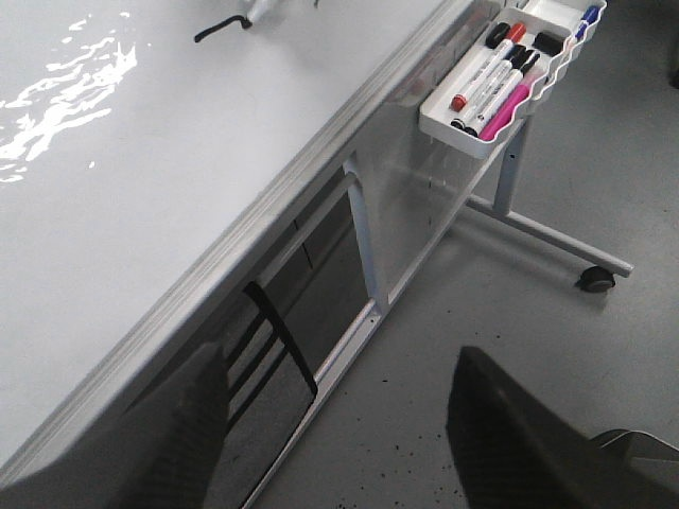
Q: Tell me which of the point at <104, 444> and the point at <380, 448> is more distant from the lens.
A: The point at <380, 448>
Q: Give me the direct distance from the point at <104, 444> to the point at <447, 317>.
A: 110.1 cm
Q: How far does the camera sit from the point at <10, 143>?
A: 24.1 cm
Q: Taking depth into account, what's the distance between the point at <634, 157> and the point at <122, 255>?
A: 133.4 cm
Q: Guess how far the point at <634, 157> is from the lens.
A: 129.4 cm
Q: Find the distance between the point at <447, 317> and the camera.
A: 113.1 cm
